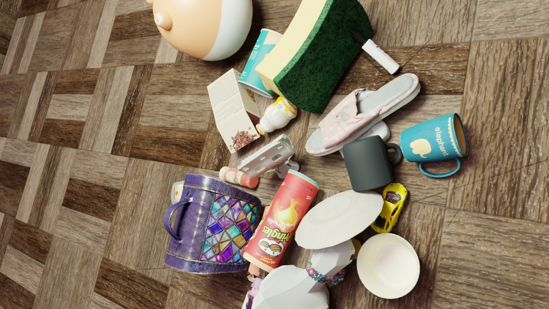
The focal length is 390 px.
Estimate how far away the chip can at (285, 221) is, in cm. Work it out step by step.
Edge pixels: (307, 176), (256, 266)
Actual size across the view ≈ 22.6 cm
Size in pixels = √((307 - 256)² + (266 - 176)²) = 103 px
Distance from the camera = focal length · actual size / size in pixels = 390 · 22.6 / 103 = 85.6 cm
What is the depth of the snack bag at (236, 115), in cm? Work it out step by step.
Edge pixels: (216, 79), (251, 142)
Actual size across the view ≈ 19.0 cm
Size in pixels = √((251 - 216)² + (142 - 79)²) = 72 px
Distance from the camera = focal length · actual size / size in pixels = 390 · 19.0 / 72 = 102.9 cm
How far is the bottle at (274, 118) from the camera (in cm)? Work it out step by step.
Edge pixels: (258, 132), (291, 103)
Actual size across the view ≈ 10.8 cm
Size in pixels = √((291 - 258)² + (132 - 103)²) = 44 px
Distance from the camera = focal length · actual size / size in pixels = 390 · 10.8 / 44 = 95.7 cm
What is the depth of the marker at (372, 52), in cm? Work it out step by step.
Edge pixels: (352, 31), (396, 71)
Actual size across the view ≈ 12.8 cm
Size in pixels = √((396 - 352)² + (71 - 31)²) = 59 px
Distance from the camera = focal length · actual size / size in pixels = 390 · 12.8 / 59 = 84.6 cm
